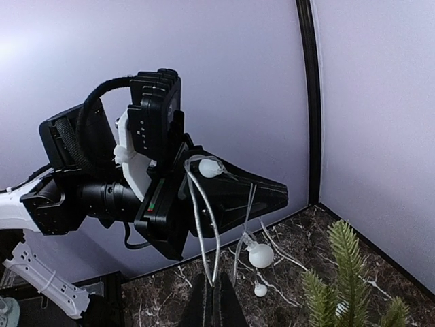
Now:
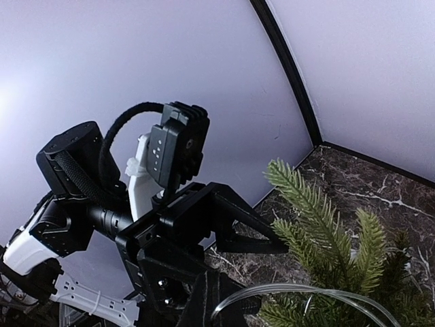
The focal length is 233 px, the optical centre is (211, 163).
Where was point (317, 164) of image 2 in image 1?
[307, 222]
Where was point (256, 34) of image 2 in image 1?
[297, 80]
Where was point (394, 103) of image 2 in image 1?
[401, 190]
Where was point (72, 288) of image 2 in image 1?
[29, 259]
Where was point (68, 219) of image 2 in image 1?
[63, 195]
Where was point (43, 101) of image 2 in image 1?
[73, 63]
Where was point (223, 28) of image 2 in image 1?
[269, 63]
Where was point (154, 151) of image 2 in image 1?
moved
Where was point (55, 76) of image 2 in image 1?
[94, 43]
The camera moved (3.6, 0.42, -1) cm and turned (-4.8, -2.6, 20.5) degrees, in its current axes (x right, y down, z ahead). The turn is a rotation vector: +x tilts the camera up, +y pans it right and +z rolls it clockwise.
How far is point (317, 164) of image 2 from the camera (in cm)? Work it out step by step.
Match in image 1: (307, 222)
Lens distortion: too large to triangulate
Depth by eye ≈ 70.0 cm
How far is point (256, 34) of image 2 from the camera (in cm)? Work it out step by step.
Match in image 1: (297, 80)
Lens distortion: too large to triangulate
Depth by eye ≈ 59.1 cm
